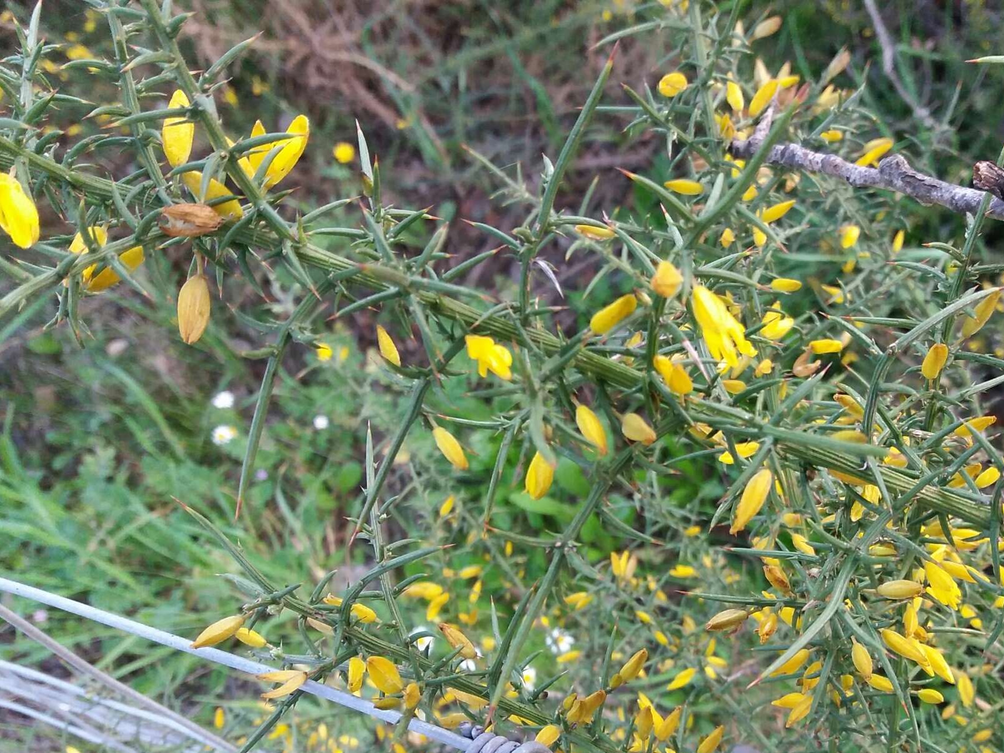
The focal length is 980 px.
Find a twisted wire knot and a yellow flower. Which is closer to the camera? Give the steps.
Twisted wire knot: pixel (496, 751), depth ≈ 24.1 cm
Yellow flower: pixel (720, 328), depth ≈ 19.0 cm
Depths: 19.0 < 24.1
Closer: yellow flower
